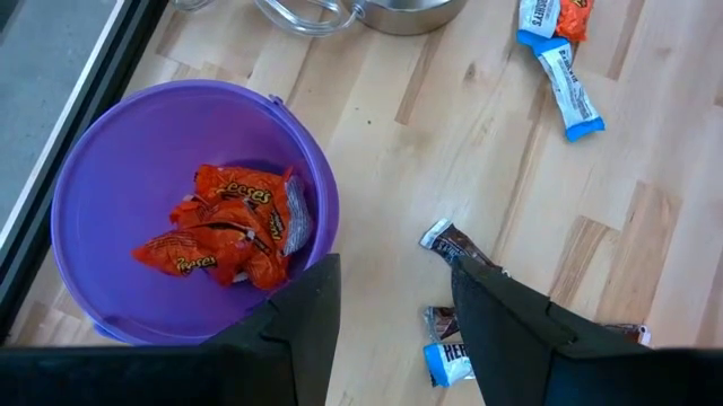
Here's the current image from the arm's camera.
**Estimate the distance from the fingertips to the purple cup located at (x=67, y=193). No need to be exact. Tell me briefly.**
0.19 m, roughly.

